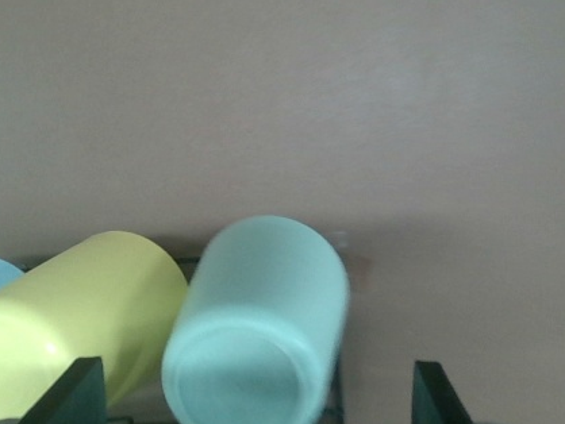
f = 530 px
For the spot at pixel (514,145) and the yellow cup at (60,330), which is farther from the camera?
spot at pixel (514,145)

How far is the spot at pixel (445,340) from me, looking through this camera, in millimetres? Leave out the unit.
339

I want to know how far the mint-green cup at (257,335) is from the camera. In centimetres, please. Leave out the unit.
17.9

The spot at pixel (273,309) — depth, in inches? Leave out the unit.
7.2

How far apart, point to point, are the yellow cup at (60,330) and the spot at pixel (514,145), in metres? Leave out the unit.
0.274

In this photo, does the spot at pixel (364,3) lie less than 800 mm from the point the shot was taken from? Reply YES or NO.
YES

